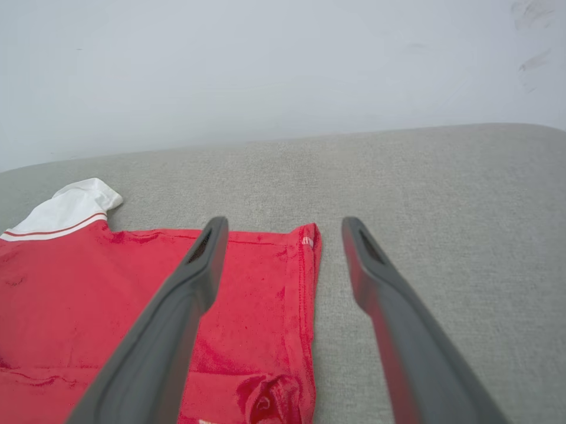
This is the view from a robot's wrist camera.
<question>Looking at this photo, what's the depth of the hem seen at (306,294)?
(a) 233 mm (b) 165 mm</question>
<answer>a</answer>
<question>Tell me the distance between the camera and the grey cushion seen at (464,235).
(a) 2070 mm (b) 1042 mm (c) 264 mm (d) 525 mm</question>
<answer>c</answer>
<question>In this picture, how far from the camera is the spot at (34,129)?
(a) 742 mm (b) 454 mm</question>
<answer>a</answer>
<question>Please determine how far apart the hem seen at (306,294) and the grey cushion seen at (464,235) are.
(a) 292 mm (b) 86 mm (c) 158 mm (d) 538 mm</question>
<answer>c</answer>
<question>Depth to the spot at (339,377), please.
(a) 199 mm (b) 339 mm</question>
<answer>a</answer>
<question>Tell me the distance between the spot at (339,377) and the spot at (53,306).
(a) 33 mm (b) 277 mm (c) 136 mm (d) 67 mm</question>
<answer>b</answer>
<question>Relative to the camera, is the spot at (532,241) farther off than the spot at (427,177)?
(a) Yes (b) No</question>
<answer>b</answer>
